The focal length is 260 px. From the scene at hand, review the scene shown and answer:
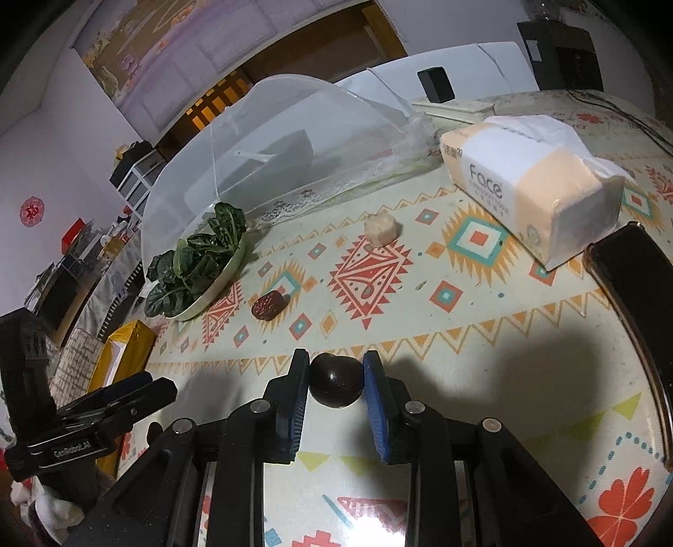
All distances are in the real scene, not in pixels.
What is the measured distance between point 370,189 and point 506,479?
0.29m

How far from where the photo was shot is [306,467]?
0.13 metres

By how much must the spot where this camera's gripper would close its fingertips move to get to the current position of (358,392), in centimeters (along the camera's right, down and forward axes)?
(1.0, 1.0, -1.9)

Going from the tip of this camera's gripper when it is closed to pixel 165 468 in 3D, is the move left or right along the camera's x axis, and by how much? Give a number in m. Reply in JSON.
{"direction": "left", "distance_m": 0.049}

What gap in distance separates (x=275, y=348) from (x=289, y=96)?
13.11 inches

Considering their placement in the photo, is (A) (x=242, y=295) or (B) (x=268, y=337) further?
(A) (x=242, y=295)

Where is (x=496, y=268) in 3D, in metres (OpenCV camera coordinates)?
(0.109, -0.015, 0.147)

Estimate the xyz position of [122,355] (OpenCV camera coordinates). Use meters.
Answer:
(-0.318, 0.098, 0.287)

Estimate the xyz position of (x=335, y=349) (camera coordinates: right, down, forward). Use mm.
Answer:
(2, 40, 175)

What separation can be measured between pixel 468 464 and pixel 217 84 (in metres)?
1.72

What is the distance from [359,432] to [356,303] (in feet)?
0.31

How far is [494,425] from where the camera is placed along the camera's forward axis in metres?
0.06

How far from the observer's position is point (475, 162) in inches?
5.78

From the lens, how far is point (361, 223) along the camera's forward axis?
255 millimetres

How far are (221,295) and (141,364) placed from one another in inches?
7.52

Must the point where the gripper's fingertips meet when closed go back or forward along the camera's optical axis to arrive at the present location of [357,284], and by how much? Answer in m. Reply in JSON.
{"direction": "forward", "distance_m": 0.074}

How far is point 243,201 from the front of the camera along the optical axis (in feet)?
1.11

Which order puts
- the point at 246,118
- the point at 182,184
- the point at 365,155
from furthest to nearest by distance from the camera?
the point at 182,184 → the point at 246,118 → the point at 365,155

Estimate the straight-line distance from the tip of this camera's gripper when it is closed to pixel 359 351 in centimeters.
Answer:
3.9

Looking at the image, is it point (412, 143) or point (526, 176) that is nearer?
point (526, 176)

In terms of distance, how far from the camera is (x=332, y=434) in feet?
0.45

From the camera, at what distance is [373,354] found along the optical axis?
113 millimetres

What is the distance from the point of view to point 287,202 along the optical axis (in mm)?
334

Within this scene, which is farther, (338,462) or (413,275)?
(413,275)

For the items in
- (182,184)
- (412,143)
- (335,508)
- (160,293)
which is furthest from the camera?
(182,184)

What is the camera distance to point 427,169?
0.859ft

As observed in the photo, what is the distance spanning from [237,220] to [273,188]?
6.5 cm
